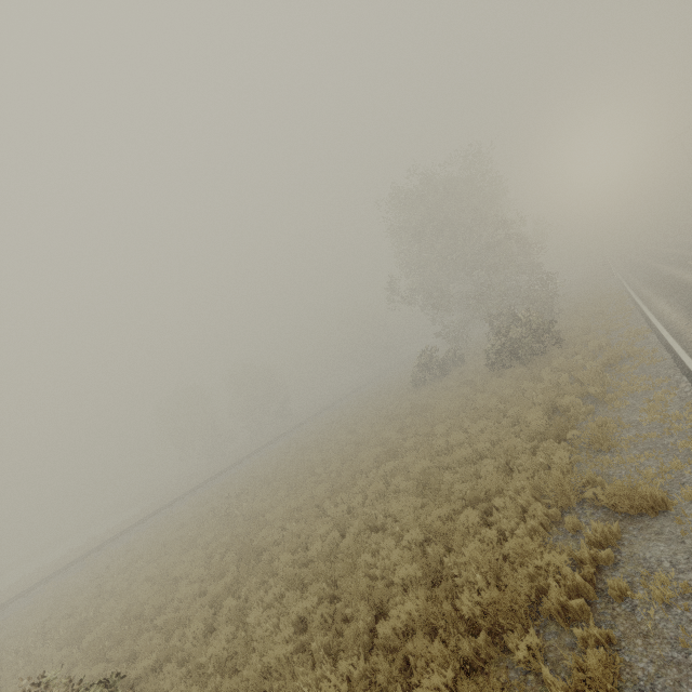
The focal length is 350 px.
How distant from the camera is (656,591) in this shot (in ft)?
14.9

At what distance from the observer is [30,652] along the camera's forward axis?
41.7 ft

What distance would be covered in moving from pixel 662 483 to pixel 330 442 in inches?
768

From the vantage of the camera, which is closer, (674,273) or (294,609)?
(294,609)

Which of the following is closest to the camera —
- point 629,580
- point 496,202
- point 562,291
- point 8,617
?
point 629,580

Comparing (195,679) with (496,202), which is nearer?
(195,679)

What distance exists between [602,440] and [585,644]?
5252mm

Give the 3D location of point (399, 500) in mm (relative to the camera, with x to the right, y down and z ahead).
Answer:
(1617, 4655, 10453)

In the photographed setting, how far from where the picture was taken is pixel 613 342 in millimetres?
16281

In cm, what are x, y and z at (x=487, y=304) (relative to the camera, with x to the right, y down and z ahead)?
(1236, -365, 3031)

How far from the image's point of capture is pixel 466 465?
11039 mm

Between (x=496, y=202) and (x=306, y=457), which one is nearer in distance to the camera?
(x=306, y=457)

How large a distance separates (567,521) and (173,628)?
1089cm

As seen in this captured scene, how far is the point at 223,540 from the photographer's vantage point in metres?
15.6

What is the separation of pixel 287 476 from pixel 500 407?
499 inches

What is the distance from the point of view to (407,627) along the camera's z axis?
623cm

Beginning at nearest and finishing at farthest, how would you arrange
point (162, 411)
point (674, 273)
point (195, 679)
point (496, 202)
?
point (195, 679) → point (674, 273) → point (496, 202) → point (162, 411)

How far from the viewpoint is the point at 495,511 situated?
7750 mm

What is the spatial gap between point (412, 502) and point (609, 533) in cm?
511

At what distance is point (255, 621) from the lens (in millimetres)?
8266

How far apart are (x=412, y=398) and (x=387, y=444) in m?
8.69
